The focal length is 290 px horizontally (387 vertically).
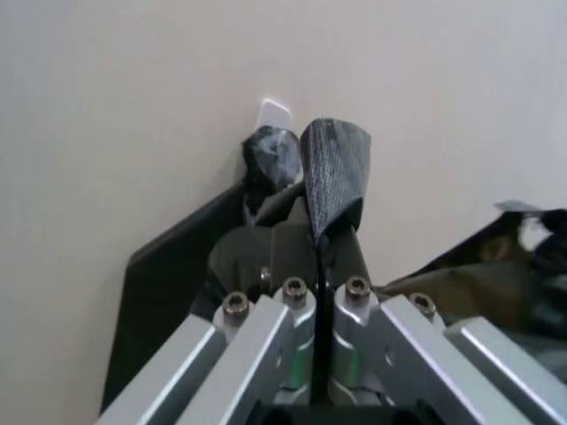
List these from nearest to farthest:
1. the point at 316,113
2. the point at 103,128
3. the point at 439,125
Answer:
the point at 103,128, the point at 316,113, the point at 439,125

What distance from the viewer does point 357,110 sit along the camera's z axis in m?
0.501

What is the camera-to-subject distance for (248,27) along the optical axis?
0.388 m

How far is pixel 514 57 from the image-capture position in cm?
67.9

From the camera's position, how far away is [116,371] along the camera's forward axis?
36.8 centimetres

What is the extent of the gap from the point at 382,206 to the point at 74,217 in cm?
50.1

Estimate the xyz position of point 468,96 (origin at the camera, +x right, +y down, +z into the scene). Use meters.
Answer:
(0.404, -0.190, 0.635)

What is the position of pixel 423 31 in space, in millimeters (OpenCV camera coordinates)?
(259, -250, 536)

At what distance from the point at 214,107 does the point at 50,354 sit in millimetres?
310

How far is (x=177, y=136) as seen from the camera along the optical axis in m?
0.374

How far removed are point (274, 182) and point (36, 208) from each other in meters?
0.276

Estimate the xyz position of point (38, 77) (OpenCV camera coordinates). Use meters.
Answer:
(-0.254, -0.105, 0.299)

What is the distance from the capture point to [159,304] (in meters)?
0.373

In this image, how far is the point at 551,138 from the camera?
846 millimetres

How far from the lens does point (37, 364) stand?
1.154 ft

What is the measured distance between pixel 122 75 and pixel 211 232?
0.175 metres

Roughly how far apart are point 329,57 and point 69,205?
386 millimetres

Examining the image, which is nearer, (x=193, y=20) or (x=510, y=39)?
(x=193, y=20)

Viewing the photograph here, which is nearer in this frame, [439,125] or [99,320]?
[99,320]

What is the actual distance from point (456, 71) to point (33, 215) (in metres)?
0.730

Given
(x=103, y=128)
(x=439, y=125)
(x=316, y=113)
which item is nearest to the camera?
(x=103, y=128)

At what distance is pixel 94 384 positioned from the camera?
38.8 centimetres

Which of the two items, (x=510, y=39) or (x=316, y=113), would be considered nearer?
(x=316, y=113)
